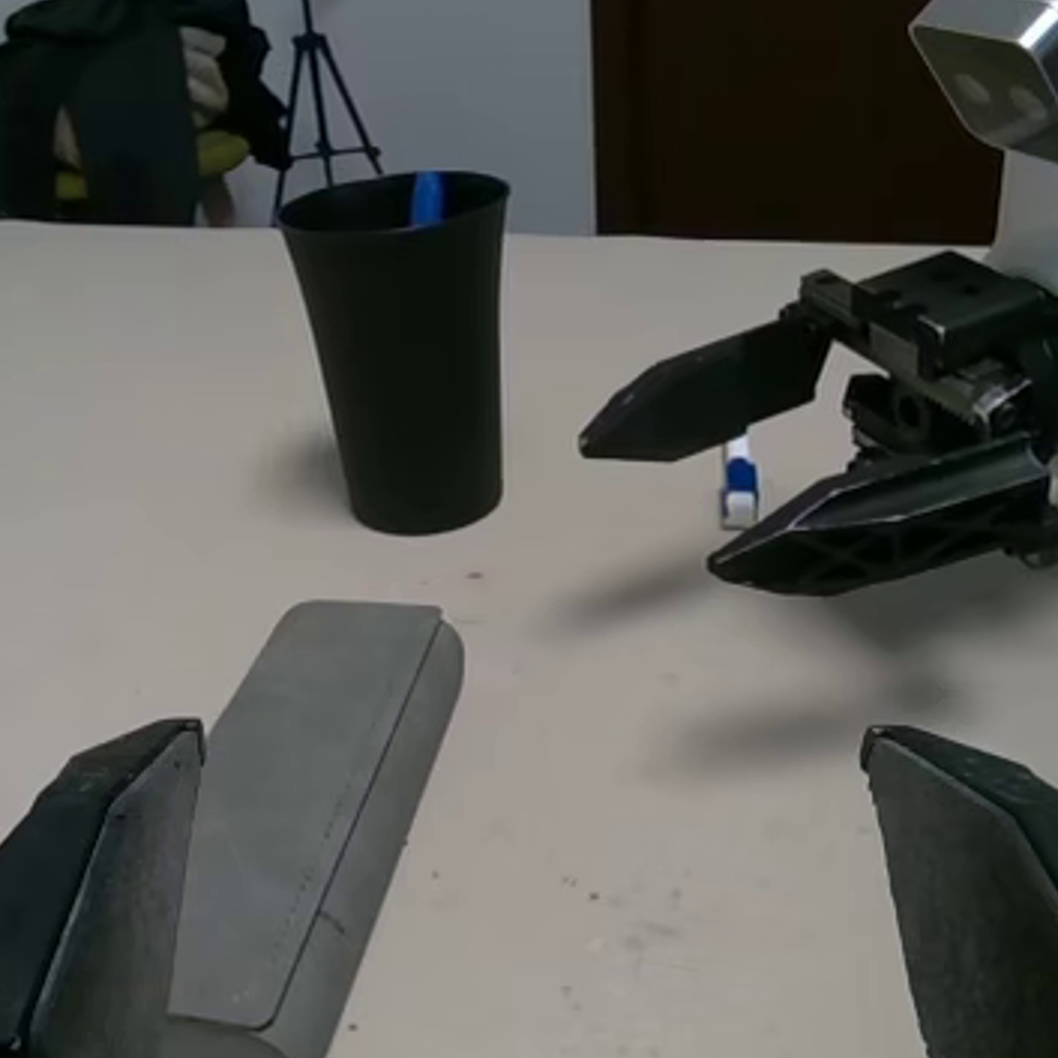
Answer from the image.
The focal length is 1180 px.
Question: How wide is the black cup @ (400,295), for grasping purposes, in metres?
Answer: 0.06 metres

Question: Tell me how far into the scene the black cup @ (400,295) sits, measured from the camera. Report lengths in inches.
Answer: 15 inches

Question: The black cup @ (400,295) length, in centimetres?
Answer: 13 centimetres

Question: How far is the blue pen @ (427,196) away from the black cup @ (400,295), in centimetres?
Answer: 7 centimetres

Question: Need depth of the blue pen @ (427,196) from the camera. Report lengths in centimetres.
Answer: 42 centimetres

